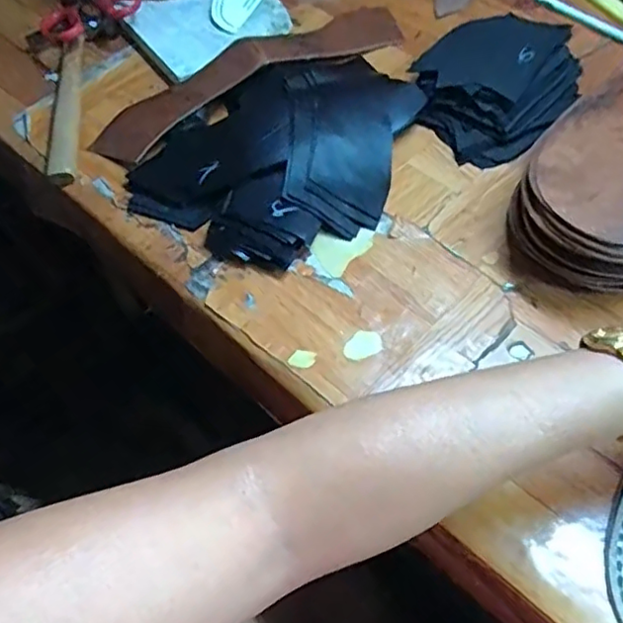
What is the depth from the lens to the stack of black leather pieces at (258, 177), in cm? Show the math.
Edges: (128, 175), (390, 175)
Actual span parallel to the image plane ≈ 22.5 cm
Span in pixels = 390 - 128 = 262 px
Focal length ≈ 620 px
Distance from the camera = focal length · actual span / span in pixels = 620 · 22.5 / 262 = 53.2 cm
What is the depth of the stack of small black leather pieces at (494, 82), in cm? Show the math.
Edges: (409, 69), (581, 69)
Actual span parallel to the image plane ≈ 15.5 cm
Span in pixels = 581 - 409 = 172 px
Distance from the camera = focal length · actual span / span in pixels = 620 · 15.5 / 172 = 55.9 cm
